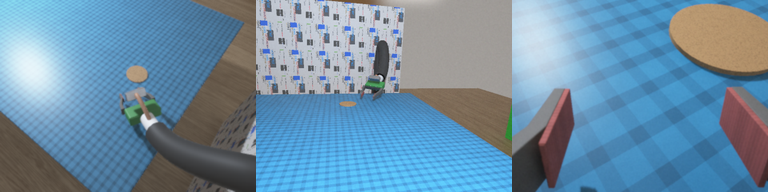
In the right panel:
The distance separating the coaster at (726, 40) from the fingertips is 4 in.
